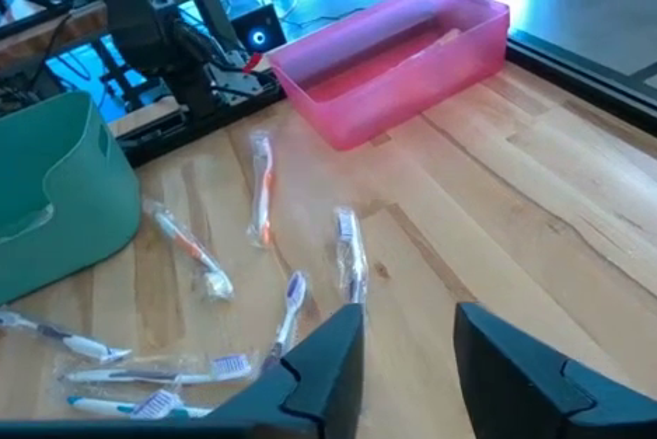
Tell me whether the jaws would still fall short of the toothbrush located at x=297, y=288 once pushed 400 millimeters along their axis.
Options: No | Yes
No
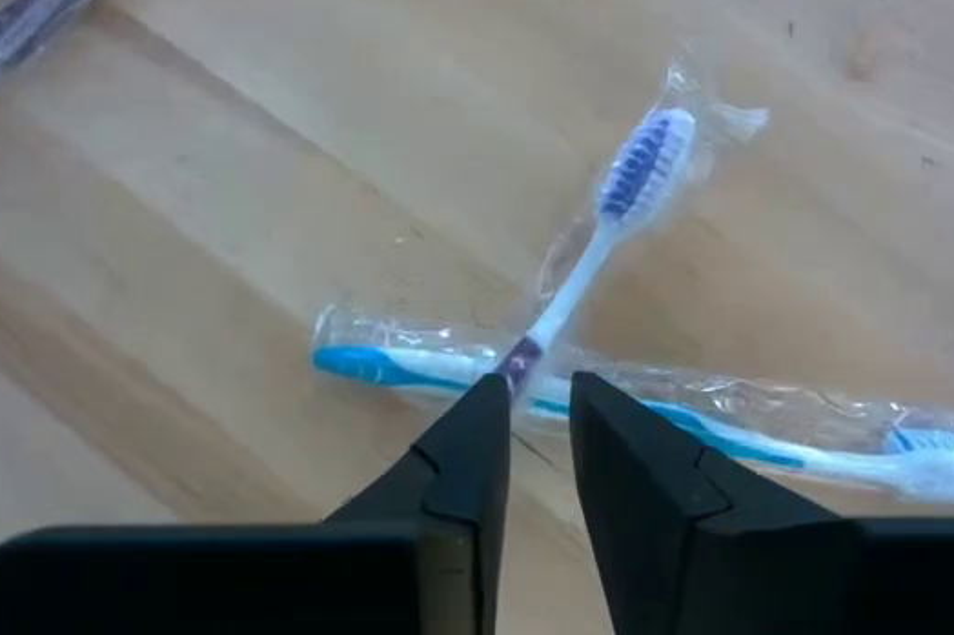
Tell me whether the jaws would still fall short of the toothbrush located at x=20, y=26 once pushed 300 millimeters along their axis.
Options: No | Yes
No
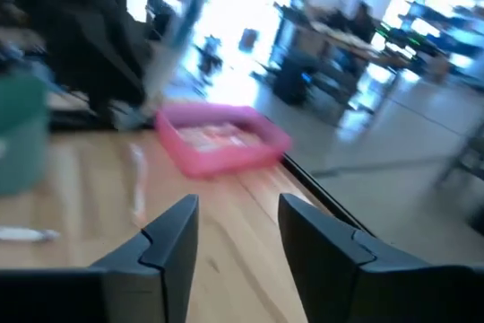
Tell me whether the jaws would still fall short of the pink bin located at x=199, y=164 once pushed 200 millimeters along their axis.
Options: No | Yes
Yes
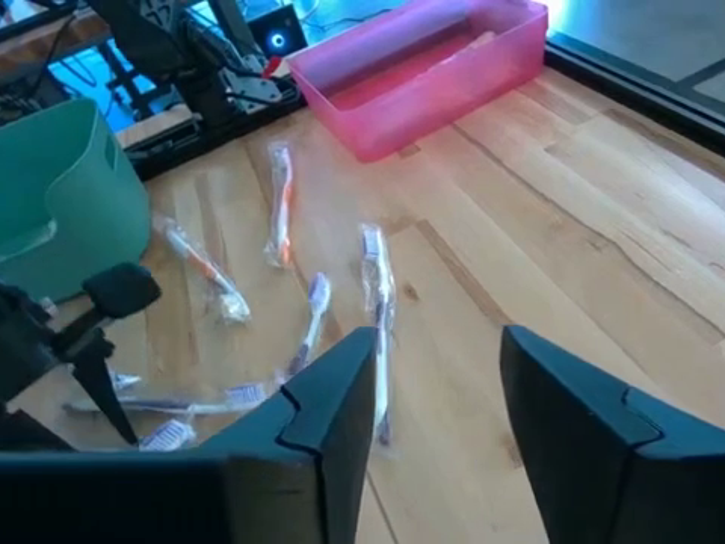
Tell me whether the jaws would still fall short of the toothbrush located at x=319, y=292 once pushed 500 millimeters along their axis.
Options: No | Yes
No
